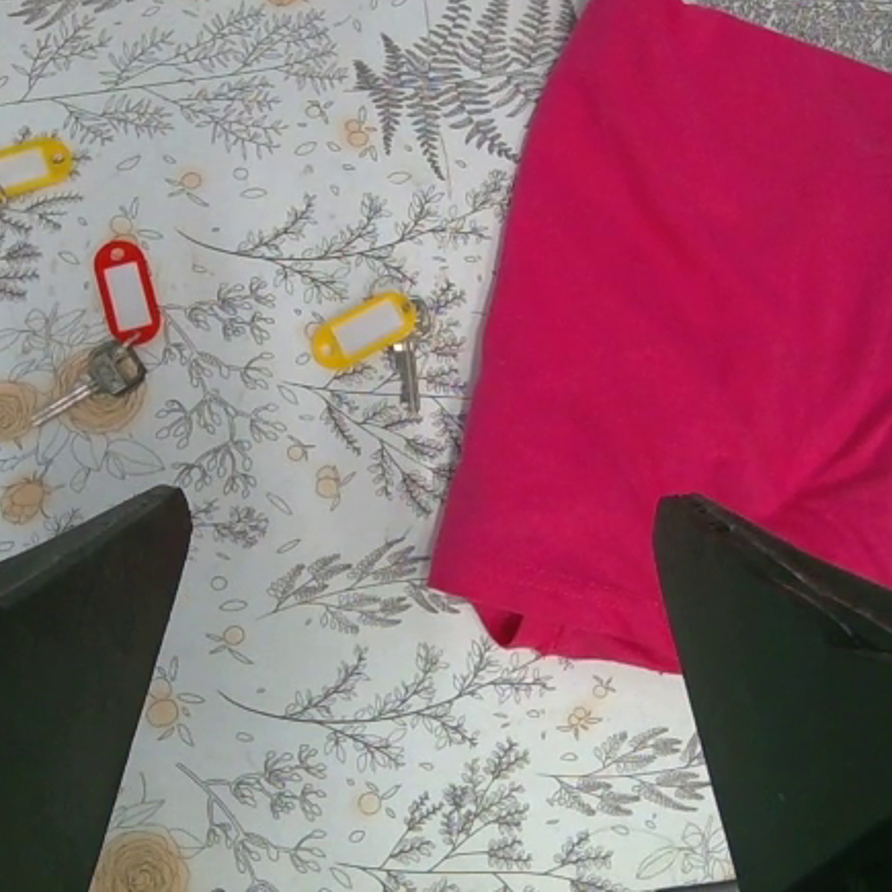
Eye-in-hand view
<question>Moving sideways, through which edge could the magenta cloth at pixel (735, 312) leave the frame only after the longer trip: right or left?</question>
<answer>left</answer>
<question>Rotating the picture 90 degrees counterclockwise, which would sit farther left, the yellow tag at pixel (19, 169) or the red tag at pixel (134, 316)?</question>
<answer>the yellow tag</answer>
